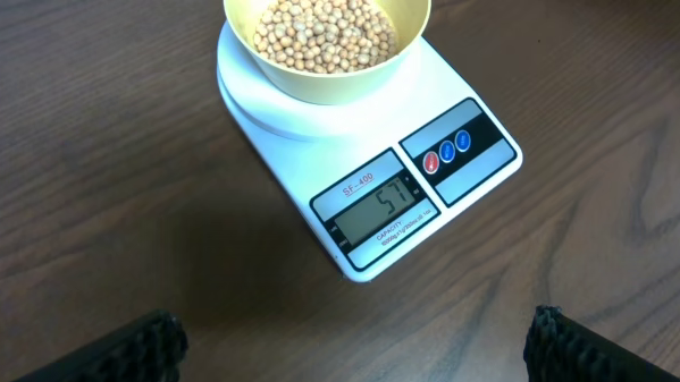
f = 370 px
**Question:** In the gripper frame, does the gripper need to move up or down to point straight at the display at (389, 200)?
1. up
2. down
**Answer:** 2

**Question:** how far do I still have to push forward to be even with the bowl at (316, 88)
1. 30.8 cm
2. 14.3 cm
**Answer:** 2

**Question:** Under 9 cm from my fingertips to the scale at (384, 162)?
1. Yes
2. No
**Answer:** 2

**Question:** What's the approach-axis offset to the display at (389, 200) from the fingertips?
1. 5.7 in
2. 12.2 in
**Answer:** 1

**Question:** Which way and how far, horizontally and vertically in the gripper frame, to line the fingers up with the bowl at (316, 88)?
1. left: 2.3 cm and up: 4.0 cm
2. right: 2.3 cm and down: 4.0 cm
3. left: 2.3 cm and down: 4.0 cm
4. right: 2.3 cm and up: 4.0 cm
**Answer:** 1

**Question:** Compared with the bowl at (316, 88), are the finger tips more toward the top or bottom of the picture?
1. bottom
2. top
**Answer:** 1

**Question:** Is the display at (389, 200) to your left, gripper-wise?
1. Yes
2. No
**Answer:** 2

